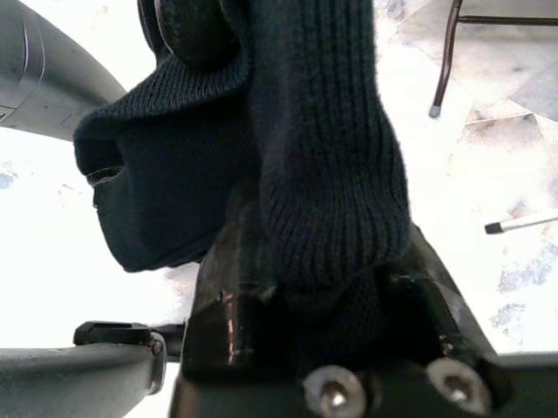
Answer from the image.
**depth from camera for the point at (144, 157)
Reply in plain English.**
It's roughly 96 millimeters from the lens.

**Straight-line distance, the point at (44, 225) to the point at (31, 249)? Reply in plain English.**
It's about 53 millimeters.

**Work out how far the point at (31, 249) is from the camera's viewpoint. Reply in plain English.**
The point at (31, 249) sits about 732 millimeters away.

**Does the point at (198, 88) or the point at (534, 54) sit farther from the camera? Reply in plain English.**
The point at (534, 54).

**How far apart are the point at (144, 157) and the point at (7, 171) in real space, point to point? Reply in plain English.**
About 906 millimeters.

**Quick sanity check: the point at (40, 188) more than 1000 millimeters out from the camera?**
No

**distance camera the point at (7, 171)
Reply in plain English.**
It's roughly 792 millimeters from the lens.

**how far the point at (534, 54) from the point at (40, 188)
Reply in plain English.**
It comes to 1297 millimeters.

